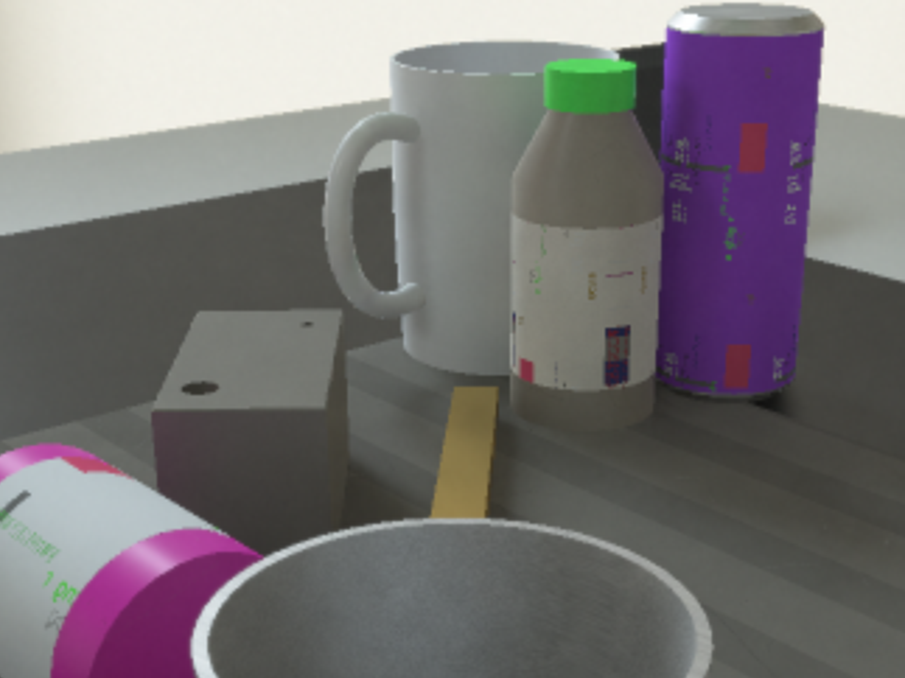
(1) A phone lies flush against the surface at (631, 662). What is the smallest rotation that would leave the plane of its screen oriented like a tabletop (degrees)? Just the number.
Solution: 83
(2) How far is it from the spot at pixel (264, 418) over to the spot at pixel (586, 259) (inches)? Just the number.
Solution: 5.7
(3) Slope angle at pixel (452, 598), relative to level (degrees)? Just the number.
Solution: 84
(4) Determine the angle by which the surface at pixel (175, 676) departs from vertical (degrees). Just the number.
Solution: 0
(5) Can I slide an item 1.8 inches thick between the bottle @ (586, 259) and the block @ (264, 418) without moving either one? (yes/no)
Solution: Yes.
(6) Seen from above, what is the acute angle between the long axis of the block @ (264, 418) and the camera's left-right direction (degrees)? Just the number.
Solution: 89
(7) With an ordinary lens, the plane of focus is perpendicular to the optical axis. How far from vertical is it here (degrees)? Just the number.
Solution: 18
